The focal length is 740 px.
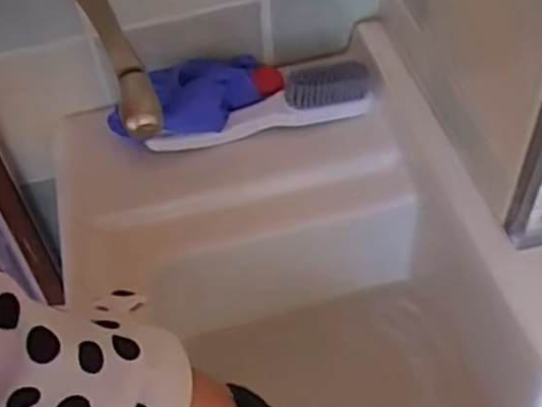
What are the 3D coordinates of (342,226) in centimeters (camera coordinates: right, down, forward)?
(5.8, 1.8, 59.5)

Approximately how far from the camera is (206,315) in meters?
0.631

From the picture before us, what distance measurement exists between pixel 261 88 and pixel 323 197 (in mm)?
107

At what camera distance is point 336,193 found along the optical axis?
599 mm

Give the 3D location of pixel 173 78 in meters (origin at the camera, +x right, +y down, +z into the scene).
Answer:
(-0.080, -0.102, 0.598)

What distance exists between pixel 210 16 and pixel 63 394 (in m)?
0.360

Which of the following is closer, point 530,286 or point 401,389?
point 530,286

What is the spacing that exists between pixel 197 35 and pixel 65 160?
6.64 inches

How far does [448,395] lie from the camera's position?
23.64 inches

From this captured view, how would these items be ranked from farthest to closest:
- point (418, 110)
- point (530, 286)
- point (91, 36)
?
point (418, 110) → point (91, 36) → point (530, 286)

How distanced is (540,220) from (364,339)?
18.5 cm

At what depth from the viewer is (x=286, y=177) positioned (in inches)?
23.48

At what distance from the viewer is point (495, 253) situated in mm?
520

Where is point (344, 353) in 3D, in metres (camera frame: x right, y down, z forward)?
(0.061, 0.124, 0.619)

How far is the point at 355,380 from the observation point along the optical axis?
0.621 meters

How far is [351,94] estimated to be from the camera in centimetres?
61.1

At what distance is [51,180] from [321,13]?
28.7 centimetres

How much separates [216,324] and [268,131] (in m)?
0.171

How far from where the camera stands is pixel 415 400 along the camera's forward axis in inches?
23.99

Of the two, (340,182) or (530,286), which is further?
(340,182)

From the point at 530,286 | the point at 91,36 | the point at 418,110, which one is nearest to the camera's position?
the point at 530,286

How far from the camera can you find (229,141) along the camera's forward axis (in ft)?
2.006

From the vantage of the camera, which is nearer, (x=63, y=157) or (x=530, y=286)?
(x=530, y=286)
